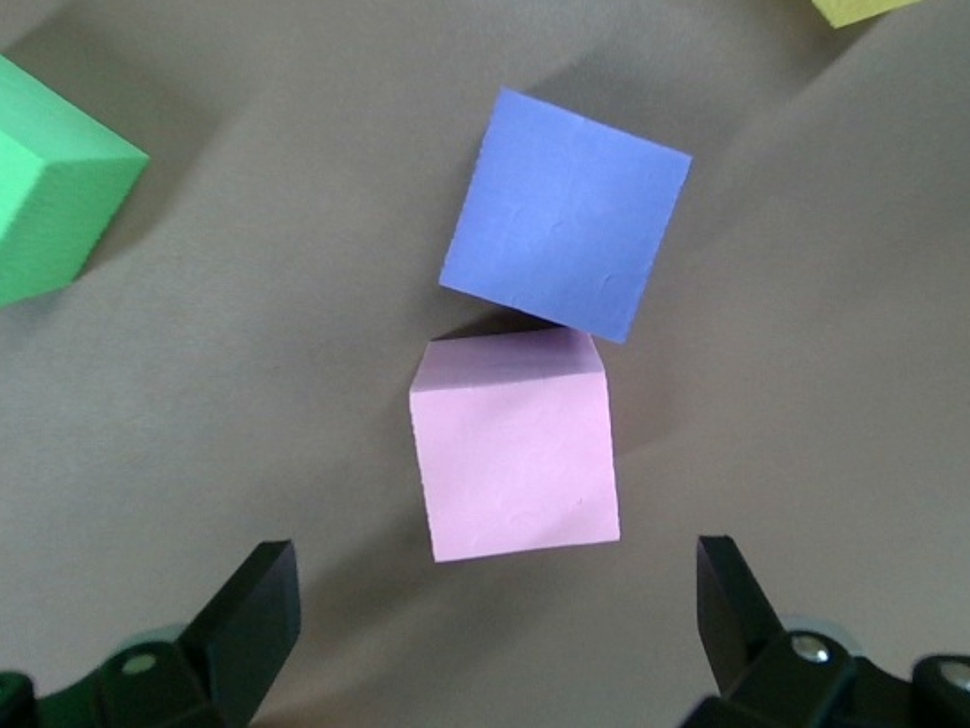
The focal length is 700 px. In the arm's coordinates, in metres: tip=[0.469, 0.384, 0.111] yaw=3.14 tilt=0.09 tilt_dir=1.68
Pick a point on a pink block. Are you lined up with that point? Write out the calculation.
Pink block: pixel (509, 408)
Where the gripper would land: (504, 461)
Offset right in the image ≈ 0.002 m
Offset up in the image ≈ 0.018 m
Image right, in the arm's axes = (cos(yaw), sin(yaw)) = (cos(3.14), sin(3.14)) = (-1.000, 0.002)
Image up, in the arm's axes = (-sin(yaw), cos(yaw)) = (-0.002, -1.000)
Move = offset right × image right + offset up × image up = 0.002 × (-1.000, 0.002) + 0.018 × (-0.002, -1.000) = (-0.002, -0.018) m
Target = tip + move = (0.469, 0.384) + (-0.002, -0.018) = (0.467, 0.366) m
Length of the move = √((-0.002)² + (-0.018)²) = 0.018 m
Lined up (within 0.02 m)? 0.018 < 0.02, so yes
